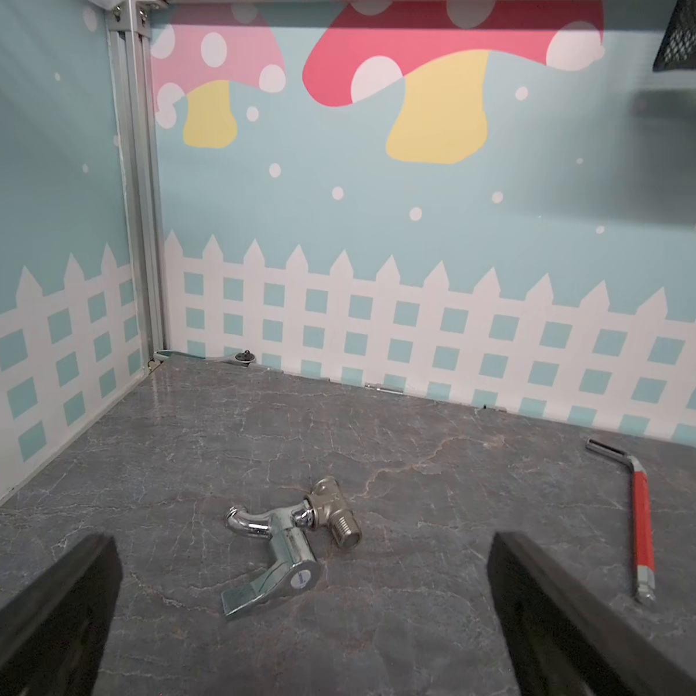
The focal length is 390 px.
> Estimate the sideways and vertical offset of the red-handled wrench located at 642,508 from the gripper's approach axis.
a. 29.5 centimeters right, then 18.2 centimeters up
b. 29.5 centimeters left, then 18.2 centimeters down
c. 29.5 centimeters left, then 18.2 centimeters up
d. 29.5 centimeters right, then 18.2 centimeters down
d.
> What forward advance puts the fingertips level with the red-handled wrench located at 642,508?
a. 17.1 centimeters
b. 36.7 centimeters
a.
